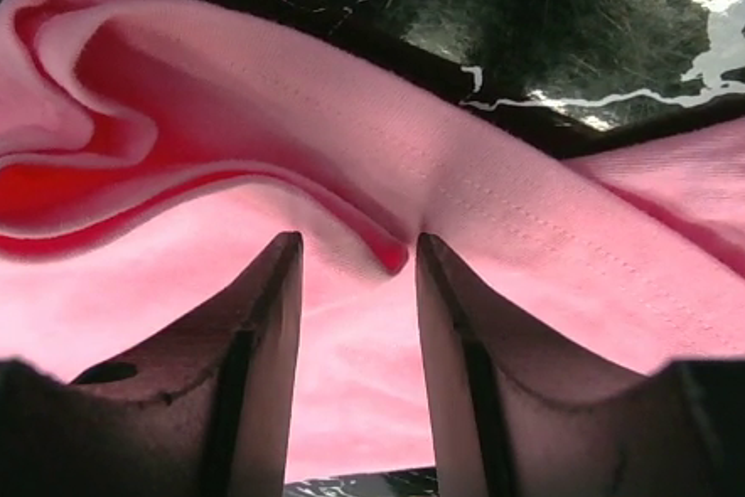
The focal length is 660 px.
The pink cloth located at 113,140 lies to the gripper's left.
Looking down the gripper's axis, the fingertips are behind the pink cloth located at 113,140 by 12 millimetres.
